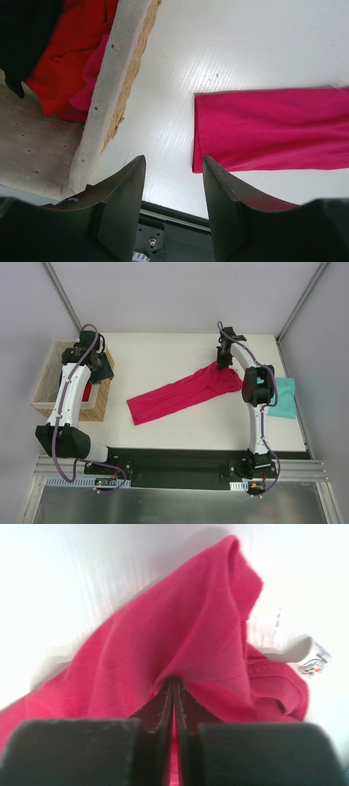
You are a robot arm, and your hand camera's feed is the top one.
Is the black garment @ (x=24, y=32) still farther away than 0.3 metres along the line the tool tip is pointing? True or false? False
In which direction and by how much should the end effector translate sideways to align with the black garment @ (x=24, y=32)? Report lengths in metres. Left by 0.161 metres
